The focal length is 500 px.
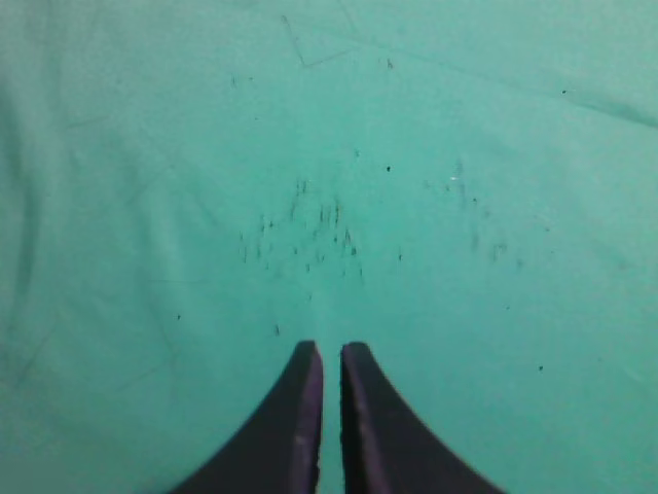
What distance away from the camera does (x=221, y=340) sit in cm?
24.1

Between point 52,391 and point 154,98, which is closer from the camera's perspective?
point 52,391

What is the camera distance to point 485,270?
0.240 m

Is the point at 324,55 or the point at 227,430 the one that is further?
the point at 324,55

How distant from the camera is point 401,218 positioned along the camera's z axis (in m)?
0.246

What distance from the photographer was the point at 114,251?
251 millimetres

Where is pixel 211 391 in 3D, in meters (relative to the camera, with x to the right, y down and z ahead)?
(-0.056, 0.076, 0.237)

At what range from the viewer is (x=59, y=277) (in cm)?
25.0

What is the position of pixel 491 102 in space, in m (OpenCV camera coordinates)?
(0.080, -0.063, 0.253)

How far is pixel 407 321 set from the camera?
9.37 inches

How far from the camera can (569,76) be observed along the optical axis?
253mm

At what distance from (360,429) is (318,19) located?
0.744 ft

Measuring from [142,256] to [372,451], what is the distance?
0.656 ft

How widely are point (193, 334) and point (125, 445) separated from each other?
57 mm

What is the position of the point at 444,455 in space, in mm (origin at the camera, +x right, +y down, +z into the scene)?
(16, 32, 73)

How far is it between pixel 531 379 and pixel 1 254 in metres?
0.261

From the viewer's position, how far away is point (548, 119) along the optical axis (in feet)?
0.821

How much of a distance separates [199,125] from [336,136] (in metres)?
0.071

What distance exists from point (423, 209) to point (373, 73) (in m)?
0.075

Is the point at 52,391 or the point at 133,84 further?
the point at 133,84

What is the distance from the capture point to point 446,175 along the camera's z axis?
24.9 centimetres
